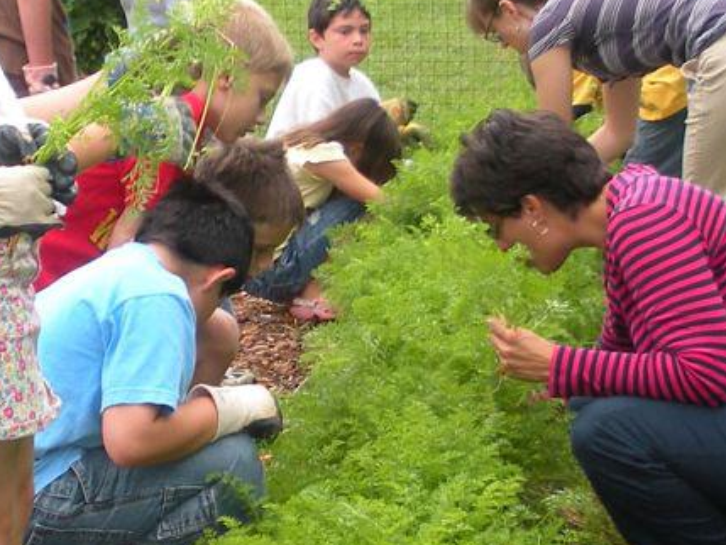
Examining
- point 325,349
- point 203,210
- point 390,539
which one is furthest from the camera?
point 325,349

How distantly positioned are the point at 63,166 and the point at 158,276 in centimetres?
81

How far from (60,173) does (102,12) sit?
5614mm

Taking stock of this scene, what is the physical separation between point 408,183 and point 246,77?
2.18m

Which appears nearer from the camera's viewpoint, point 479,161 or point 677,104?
point 479,161

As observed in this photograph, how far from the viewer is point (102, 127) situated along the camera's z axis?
113 inches

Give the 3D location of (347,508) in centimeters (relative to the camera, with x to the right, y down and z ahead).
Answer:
(-3, 43, 312)

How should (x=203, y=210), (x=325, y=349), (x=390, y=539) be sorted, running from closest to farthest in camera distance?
(x=390, y=539), (x=203, y=210), (x=325, y=349)

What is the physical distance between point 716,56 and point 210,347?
1.64 m

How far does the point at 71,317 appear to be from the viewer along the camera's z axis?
3.44m

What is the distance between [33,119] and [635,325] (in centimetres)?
135

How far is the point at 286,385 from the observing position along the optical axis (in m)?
5.50

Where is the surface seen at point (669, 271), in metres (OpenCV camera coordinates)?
(0.62, 0.00, 3.42)

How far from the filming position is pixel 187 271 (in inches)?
139

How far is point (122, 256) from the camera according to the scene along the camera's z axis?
3499 mm

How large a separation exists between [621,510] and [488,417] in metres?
0.42

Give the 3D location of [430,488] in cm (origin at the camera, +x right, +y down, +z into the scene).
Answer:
(14, 43, 342)

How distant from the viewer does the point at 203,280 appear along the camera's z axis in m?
3.57

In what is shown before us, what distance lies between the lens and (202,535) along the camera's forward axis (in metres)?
3.49

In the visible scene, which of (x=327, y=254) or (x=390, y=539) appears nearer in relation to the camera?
(x=390, y=539)

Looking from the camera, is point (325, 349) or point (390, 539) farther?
point (325, 349)

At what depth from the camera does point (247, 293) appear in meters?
6.47

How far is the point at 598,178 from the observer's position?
3.54 m
